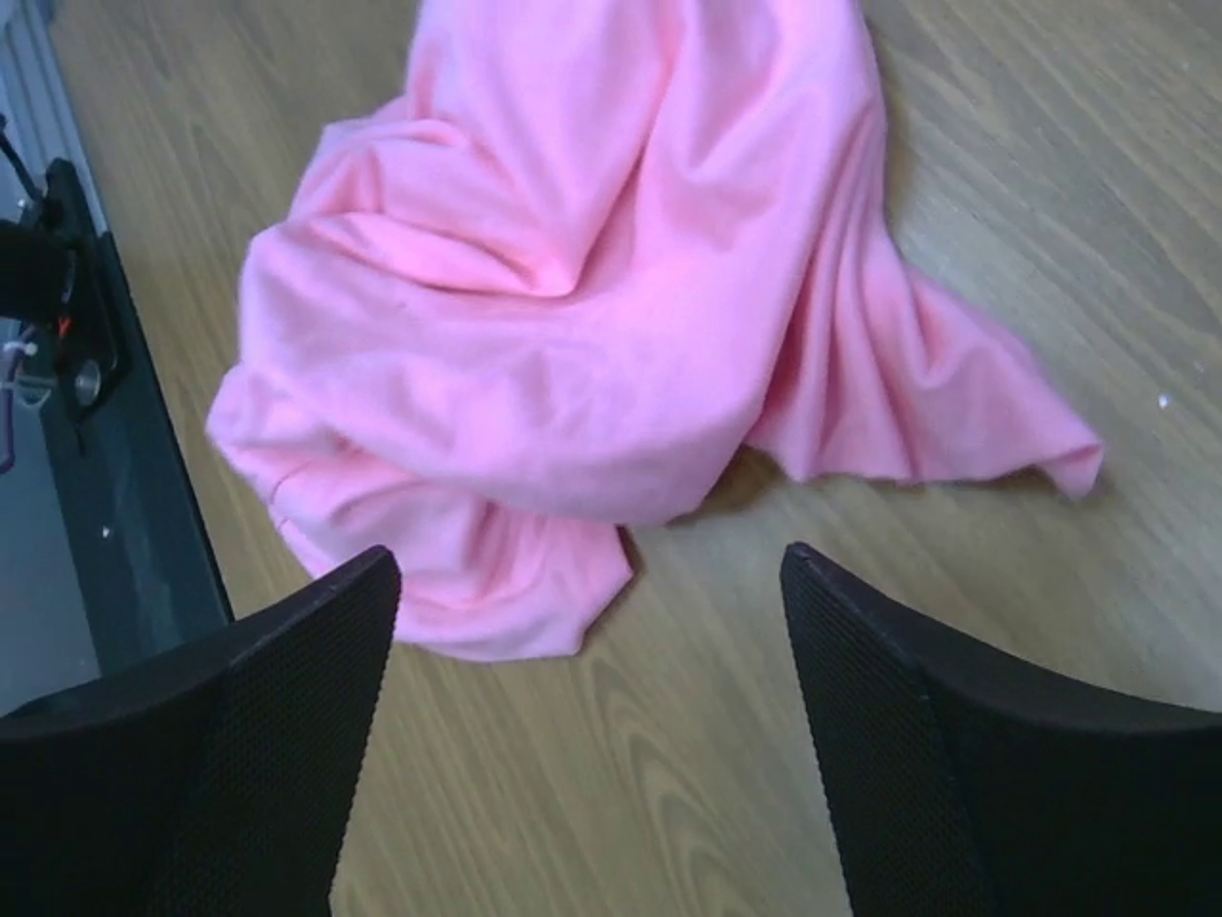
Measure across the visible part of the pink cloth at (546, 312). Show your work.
Actual size ≈ 22.7 cm
Edges: (211, 417), (880, 208)
Size in the image = √((880 − 211)² + (417 − 208)²) = 701 px
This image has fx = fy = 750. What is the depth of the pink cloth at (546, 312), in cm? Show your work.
Depth = focal length × actual size / size in the image = 750 × 22.7 / 701 = 24.3 cm
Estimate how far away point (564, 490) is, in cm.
22.3
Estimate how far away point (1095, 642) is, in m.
0.19
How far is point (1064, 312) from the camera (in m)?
0.20
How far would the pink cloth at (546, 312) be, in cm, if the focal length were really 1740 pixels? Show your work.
Depth = focal length × actual size / size in the image = 1740 × 22.7 / 701 = 56.3 cm
